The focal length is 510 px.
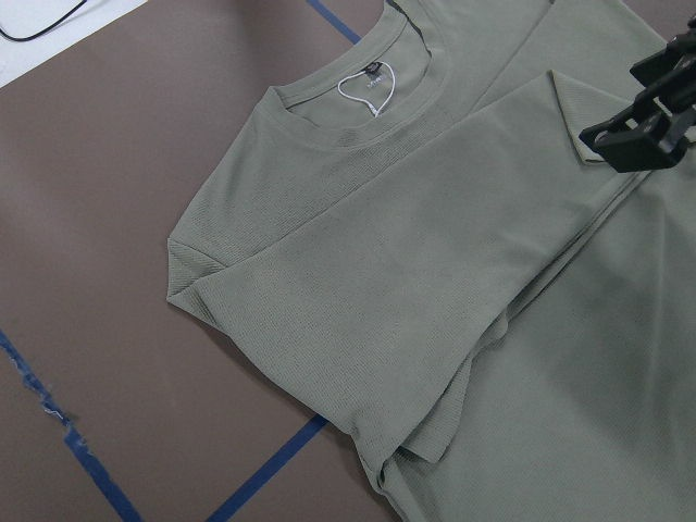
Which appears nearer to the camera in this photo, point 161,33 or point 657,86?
point 657,86

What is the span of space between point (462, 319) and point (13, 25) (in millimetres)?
621

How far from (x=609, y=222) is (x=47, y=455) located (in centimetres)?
47.3

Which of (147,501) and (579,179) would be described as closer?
(147,501)

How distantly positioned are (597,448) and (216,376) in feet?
0.932

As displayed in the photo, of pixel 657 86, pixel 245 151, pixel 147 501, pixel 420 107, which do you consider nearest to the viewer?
pixel 657 86

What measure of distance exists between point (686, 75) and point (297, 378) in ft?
1.054

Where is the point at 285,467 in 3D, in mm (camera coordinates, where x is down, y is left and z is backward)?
(142, 44, -355)

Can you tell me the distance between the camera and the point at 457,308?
1.291 ft

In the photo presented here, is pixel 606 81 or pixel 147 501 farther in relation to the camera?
pixel 606 81

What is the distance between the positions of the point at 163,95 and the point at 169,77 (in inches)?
0.77

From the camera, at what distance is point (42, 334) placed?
14.75 inches

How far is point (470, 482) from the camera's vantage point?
0.358 metres

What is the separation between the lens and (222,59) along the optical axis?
1.549 feet

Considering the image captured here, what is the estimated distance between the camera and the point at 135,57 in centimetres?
46.6

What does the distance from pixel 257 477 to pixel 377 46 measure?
1.295 feet

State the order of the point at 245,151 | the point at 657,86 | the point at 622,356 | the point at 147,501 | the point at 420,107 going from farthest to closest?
the point at 420,107, the point at 245,151, the point at 622,356, the point at 147,501, the point at 657,86

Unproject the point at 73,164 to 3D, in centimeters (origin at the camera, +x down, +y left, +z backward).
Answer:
(-8.3, 23.1, -42.4)

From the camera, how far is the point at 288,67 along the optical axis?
1.555 ft

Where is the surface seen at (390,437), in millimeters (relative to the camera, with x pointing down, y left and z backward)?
(120, -29, -350)

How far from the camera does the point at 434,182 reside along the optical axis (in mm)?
439

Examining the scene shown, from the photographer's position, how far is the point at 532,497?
0.356m

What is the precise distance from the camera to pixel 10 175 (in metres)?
0.417
